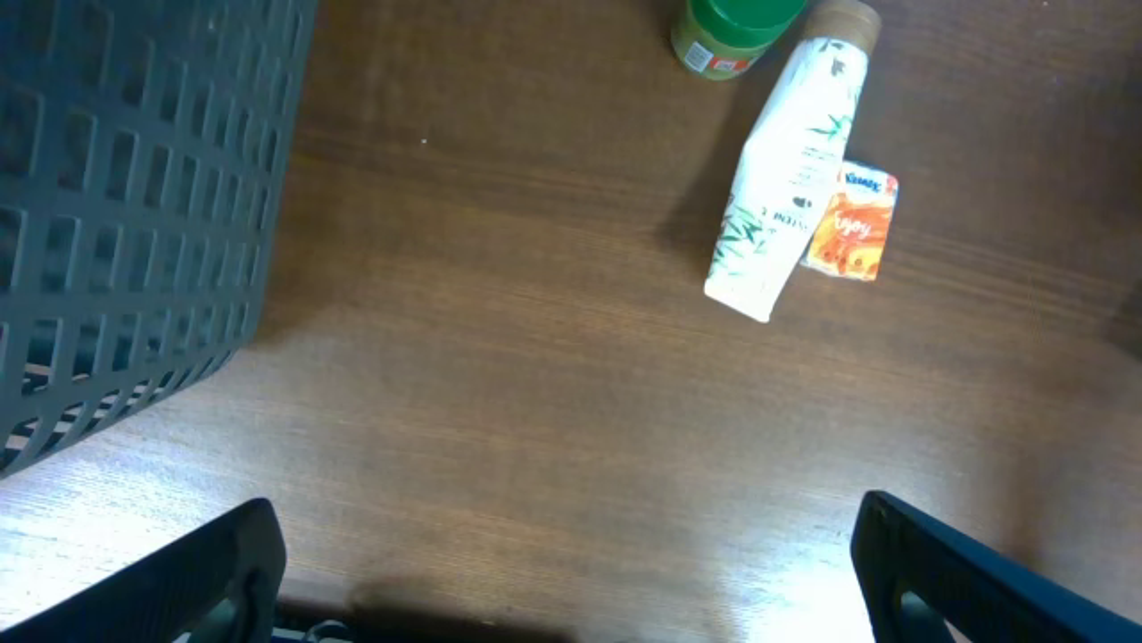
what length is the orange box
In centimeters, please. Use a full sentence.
Judging from the image, the orange box is about 7.8 cm long.
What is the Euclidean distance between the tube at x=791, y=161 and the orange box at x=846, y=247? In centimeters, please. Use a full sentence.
A string stretched from the tube at x=791, y=161 to the orange box at x=846, y=247 would measure 7.1 cm.
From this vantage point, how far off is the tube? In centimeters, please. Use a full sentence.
The depth of the tube is 38.8 cm.
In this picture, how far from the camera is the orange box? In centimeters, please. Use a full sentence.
The z-distance from the camera to the orange box is 40.0 cm.
